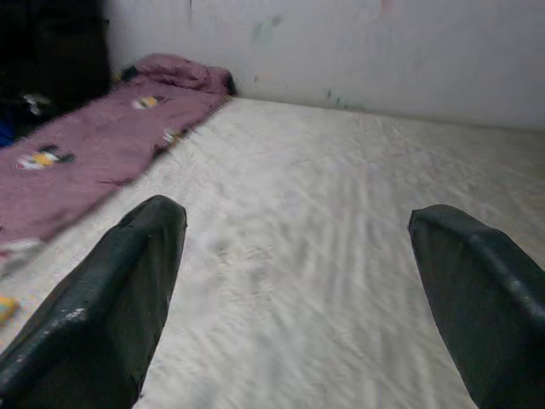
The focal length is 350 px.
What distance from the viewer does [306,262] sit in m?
0.64

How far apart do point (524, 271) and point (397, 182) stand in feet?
2.94

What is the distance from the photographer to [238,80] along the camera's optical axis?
4.720 feet

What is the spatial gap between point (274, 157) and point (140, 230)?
3.066 feet

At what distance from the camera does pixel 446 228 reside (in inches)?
3.30

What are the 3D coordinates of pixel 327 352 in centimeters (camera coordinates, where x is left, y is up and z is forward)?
(-7.6, -21.3, 49.1)

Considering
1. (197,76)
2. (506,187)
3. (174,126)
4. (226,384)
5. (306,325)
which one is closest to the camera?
(226,384)

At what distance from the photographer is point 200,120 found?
1.19 meters

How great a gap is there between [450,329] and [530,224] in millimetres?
892

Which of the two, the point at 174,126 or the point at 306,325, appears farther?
the point at 174,126

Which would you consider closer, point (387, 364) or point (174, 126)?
point (387, 364)

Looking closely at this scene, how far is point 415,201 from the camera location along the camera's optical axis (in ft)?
2.77

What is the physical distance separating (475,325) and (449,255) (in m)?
0.02

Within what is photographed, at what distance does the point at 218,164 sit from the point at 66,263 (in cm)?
44.7

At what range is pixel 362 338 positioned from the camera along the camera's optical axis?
1.682 ft

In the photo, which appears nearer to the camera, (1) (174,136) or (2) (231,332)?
(2) (231,332)

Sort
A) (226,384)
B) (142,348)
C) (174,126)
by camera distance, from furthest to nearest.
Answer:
(174,126) > (226,384) > (142,348)

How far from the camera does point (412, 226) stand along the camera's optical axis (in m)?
0.11

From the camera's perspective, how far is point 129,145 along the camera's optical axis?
3.169 feet

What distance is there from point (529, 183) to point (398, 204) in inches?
17.11

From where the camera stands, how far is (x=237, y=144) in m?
1.06

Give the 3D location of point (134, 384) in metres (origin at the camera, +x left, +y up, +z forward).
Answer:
(0.028, -0.037, 0.070)

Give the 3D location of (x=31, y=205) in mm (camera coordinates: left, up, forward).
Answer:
(509, -9, 725)
